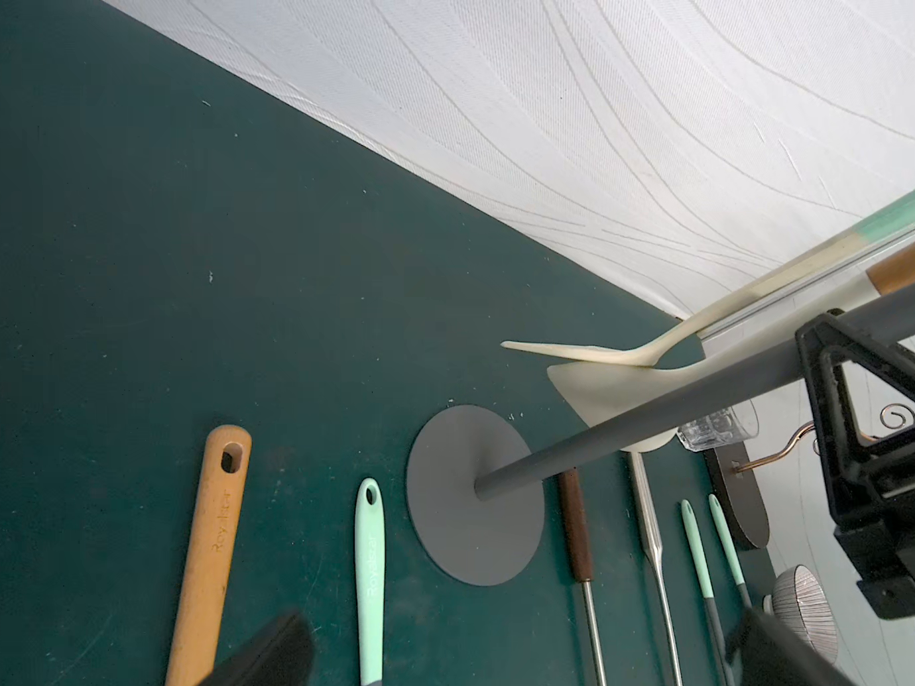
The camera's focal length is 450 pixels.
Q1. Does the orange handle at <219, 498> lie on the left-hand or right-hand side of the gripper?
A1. Left.

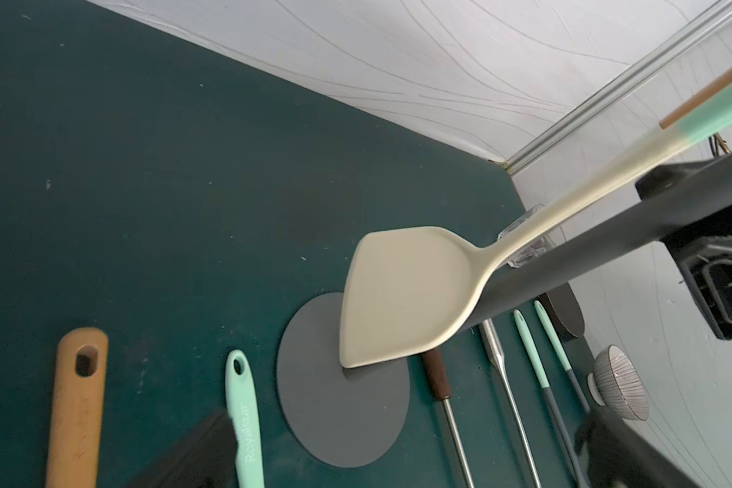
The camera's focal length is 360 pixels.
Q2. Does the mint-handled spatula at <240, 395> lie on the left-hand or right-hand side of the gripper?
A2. Left.

